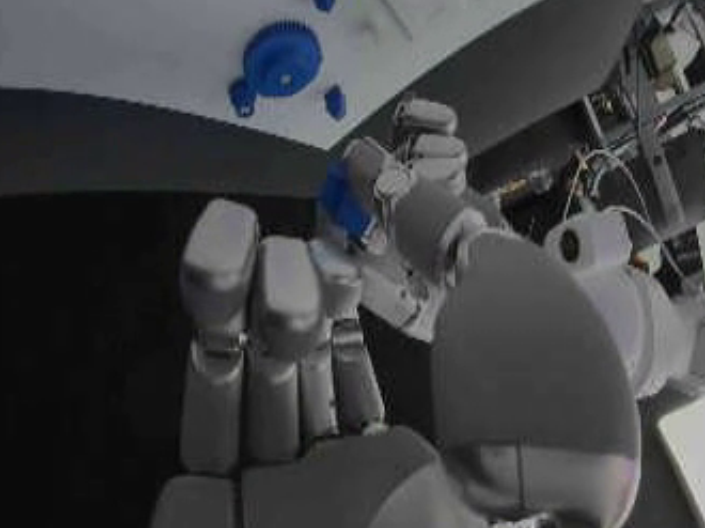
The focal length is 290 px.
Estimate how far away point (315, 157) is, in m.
0.381
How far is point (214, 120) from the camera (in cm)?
22.6
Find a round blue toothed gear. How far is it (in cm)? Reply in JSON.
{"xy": [283, 60], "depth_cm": 17.8}
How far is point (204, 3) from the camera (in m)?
0.124
